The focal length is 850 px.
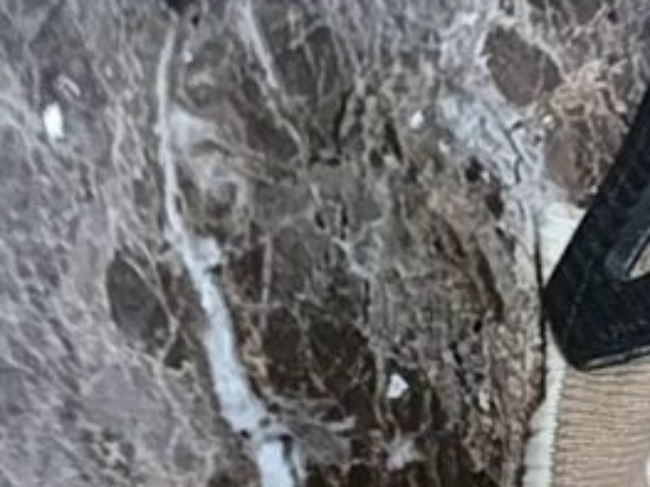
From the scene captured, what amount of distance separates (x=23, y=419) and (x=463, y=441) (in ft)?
0.237

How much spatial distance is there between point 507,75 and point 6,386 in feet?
0.351

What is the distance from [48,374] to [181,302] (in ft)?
0.079

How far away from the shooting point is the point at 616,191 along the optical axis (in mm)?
134

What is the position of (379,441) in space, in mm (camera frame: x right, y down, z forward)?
(9, 33, 138)

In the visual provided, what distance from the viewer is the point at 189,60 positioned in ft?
0.463

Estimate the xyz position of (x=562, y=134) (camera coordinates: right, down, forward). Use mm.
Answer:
(46, -21, 161)

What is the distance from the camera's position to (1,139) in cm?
12.9

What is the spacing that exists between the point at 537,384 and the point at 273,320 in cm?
4.9

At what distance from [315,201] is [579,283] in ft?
0.153

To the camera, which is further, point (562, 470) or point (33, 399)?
point (562, 470)

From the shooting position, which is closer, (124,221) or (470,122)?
(124,221)

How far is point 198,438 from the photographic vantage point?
13.0 cm

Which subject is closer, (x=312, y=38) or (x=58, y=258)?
(x=58, y=258)

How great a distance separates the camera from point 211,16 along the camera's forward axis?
14.4 centimetres

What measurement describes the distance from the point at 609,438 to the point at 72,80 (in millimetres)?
114

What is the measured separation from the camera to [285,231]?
14.0cm

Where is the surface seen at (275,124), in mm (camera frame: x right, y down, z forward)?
(-9, -20, 143)

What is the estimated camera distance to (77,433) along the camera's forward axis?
12.4 cm

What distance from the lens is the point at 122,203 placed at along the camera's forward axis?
0.133 meters

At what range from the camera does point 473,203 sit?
0.497 feet
